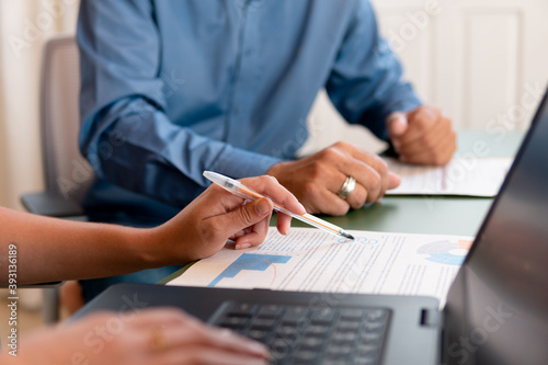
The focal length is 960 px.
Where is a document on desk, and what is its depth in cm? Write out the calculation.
Position in the image: (337, 264)
Edges: (168, 284), (461, 260)
Span in pixels = sqrt((461 - 168)**2 + (284 - 260)**2) = 294 px
Real span ~ 26.0 cm
Depth = focal length * real span / span in pixels = 960 * 26.0 / 294 = 84.9 cm
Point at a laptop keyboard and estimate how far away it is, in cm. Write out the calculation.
Position in the image: (309, 332)
Edges: (208, 321), (381, 341)
Span in pixels = sqrt((381 - 208)**2 + (341 - 321)**2) = 174 px
Real span ~ 12.2 cm
Depth = focal length * real span / span in pixels = 960 * 12.2 / 174 = 67.3 cm
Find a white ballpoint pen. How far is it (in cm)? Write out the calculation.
Position in the image: (277, 207)
Edges: (204, 173), (353, 239)
Span in pixels = sqrt((353 - 204)**2 + (239 - 173)**2) = 163 px
Real span ~ 14.7 cm
Depth = focal length * real span / span in pixels = 960 * 14.7 / 163 = 86.6 cm
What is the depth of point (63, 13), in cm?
211.5
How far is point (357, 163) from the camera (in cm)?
102.5
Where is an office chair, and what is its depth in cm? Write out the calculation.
Position in the image: (60, 146)
Edges: (54, 321), (63, 38)
Span in pixels = sqrt((63 - 54)**2 + (321 - 38)**2) = 283 px
Real span ~ 46.8 cm
Depth = focal length * real span / span in pixels = 960 * 46.8 / 283 = 158.8 cm
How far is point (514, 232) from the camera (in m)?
0.671
